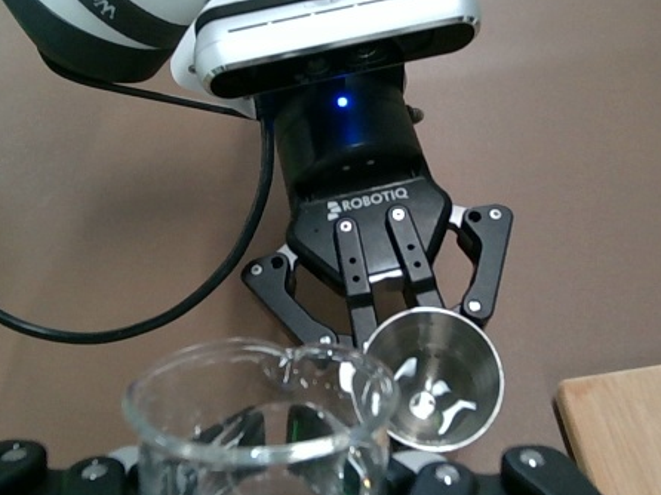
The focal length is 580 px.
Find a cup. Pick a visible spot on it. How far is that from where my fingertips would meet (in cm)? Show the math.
Where the fingertips would meet: at (288, 420), depth ~ 16.4 cm
Cup: at (264, 434), depth ~ 13.9 cm
Ahead = object depth - fingertip depth = 13.9 - 16.4 = -2.5 cm
Right of the fingertips ~ -0.4 cm
Down from the fingertips ~ -0.5 cm
Distance = sqrt(ahead**2 + right**2 + down**2) = sqrt((-2.5)**2 + (-0.4)**2 + (-0.5)**2) = 2.6 cm
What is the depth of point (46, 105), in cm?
59.5
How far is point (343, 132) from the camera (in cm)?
27.4
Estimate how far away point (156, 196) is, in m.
0.479
